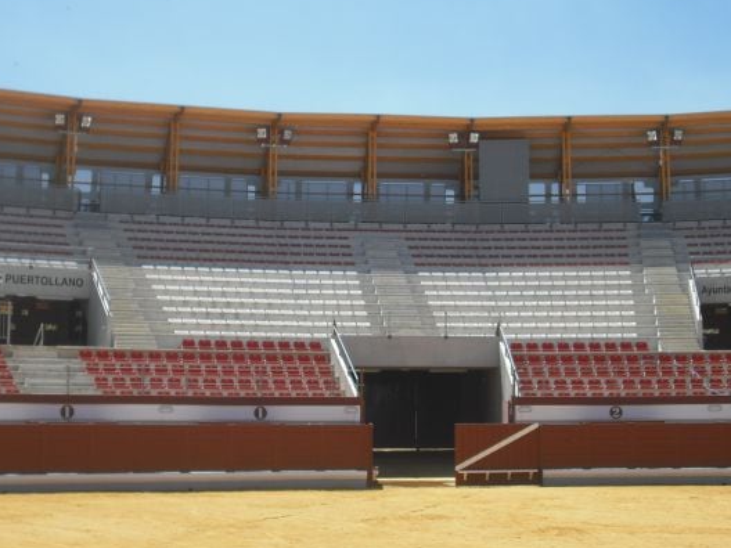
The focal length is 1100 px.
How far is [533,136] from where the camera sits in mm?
46715

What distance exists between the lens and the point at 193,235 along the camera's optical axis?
43.6m

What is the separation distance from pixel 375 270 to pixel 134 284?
9.29 m

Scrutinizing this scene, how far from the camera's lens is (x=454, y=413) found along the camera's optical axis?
4510cm

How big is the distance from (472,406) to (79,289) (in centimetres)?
1501

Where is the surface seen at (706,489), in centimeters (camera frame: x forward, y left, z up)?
(2829, -882, -557)

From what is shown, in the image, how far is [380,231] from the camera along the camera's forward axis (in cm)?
4577

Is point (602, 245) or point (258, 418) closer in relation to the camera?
point (258, 418)

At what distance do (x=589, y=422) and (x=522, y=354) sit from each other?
4786 millimetres

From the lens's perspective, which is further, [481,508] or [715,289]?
[715,289]

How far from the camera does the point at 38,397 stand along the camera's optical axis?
28.6 metres

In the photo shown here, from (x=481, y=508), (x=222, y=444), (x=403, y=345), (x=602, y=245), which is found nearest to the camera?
(x=481, y=508)

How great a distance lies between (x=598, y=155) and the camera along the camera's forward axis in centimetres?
4740

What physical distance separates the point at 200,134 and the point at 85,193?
17.3ft

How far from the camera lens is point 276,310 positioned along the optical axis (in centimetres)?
3914

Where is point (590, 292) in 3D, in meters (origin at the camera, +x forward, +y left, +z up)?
(41.47, -8.52, -0.71)

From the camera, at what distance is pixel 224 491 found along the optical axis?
27669mm

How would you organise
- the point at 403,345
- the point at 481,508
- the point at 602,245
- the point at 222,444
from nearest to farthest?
the point at 481,508
the point at 222,444
the point at 403,345
the point at 602,245

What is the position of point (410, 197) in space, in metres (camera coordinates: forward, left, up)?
(47.97, -1.97, 3.36)

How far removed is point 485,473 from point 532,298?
490 inches

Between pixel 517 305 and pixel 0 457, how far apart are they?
67.2 feet

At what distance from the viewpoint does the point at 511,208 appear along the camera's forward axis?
1820 inches

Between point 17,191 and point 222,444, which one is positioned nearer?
point 222,444
